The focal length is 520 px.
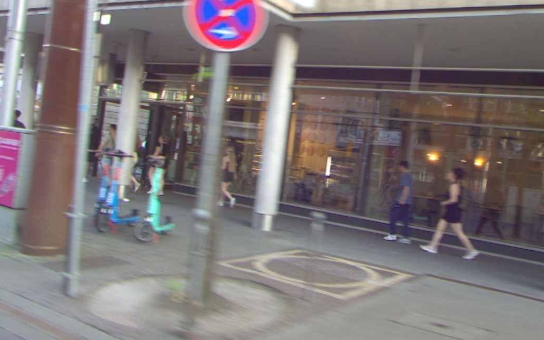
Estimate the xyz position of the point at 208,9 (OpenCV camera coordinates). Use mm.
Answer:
(-491, -1243, 4330)

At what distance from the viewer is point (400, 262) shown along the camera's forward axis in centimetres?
817

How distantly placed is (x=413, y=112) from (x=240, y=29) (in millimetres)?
11184

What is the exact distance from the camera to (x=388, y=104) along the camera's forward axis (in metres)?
13.2

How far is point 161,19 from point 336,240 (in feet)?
18.4

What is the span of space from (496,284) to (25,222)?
624 cm

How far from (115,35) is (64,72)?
24.3ft

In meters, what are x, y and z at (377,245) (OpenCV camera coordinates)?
(2.00, 1.39, 9.63)

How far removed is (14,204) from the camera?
7.21m

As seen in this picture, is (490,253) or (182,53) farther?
(182,53)

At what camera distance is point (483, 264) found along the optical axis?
882 centimetres

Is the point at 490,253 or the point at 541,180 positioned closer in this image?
the point at 490,253

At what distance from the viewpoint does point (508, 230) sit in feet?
39.6

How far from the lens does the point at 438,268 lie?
7.96 meters

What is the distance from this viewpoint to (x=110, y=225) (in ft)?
28.0

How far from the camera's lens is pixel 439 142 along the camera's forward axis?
16129 millimetres

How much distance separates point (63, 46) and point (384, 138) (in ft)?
27.8

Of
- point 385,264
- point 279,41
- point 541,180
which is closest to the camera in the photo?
point 385,264

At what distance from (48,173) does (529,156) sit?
502 inches

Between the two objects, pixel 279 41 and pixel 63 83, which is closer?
pixel 63 83

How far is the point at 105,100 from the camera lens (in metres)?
18.5

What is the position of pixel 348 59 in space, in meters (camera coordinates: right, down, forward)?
(1.77, -2.46, 11.83)

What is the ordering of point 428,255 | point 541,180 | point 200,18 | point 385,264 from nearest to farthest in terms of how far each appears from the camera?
point 200,18 < point 385,264 < point 428,255 < point 541,180
